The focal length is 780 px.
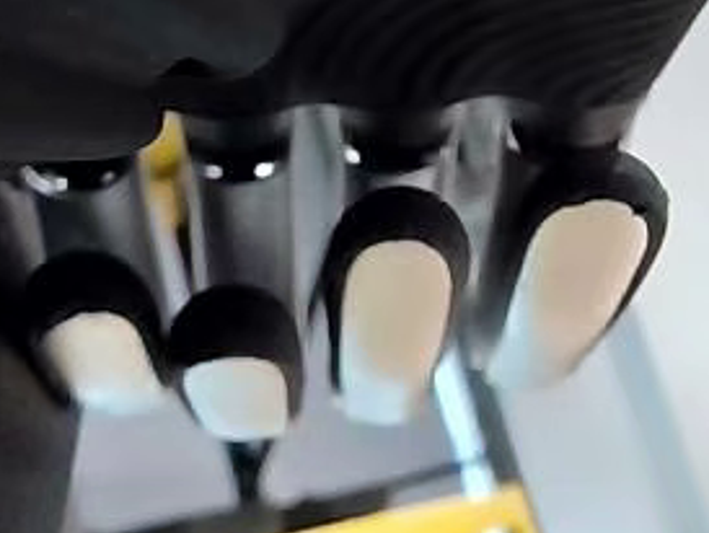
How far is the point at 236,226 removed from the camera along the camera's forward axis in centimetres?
10.5

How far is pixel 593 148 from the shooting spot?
92mm

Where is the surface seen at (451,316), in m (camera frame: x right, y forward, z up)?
(0.012, 0.101, -0.007)

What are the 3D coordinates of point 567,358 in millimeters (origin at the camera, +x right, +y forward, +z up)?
(29, 109, -13)

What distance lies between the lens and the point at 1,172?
84mm

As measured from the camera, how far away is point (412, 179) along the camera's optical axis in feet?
0.32

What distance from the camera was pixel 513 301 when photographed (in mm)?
103

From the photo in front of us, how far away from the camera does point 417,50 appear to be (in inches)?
3.06

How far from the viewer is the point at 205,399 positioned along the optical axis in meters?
0.10

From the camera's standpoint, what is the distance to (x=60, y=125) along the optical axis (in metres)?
0.07

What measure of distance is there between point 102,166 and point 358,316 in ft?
0.12

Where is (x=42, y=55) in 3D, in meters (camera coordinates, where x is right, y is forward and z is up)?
(-0.023, 0.060, 0.016)

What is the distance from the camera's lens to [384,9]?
0.07 metres

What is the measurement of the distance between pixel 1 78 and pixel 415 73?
38mm
